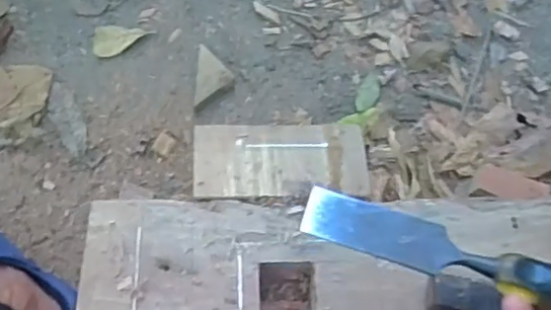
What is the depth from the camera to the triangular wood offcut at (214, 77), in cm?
105.9
